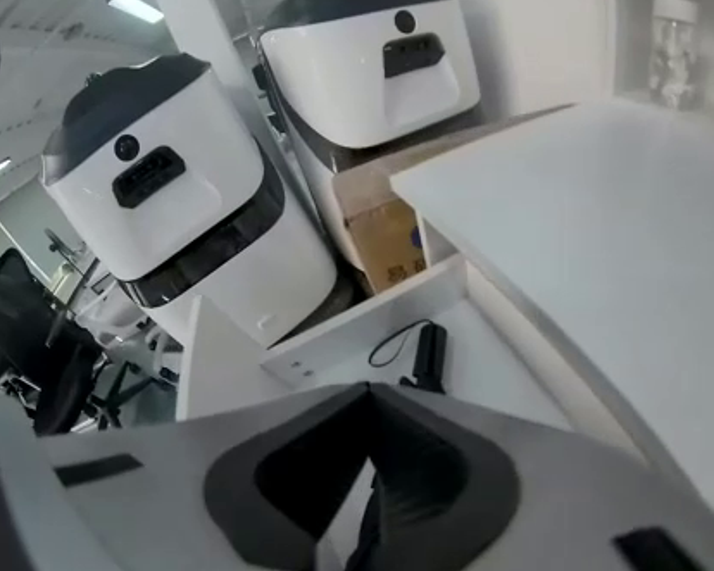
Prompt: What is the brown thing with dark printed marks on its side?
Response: A cardboard box

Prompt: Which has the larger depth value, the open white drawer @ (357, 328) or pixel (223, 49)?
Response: Pixel (223, 49).

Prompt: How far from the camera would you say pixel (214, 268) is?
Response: Roughly 61.8 centimeters.

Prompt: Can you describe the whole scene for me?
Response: A gripper reaches toward an open drawer that holds a black object with a looped cord. Two rounded white machines with dark tops stand behind it, and a white surface is on the right. Office chairs and ceiling lights can be seen in the tilted background on the left.

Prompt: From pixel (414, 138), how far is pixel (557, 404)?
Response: Roughly 60.2 centimeters.

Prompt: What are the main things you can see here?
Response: Two white machines, drawer, cardboard box, office chair, clear jar, gripper

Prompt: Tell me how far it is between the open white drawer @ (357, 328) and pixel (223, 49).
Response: Roughly 126.4 centimeters.

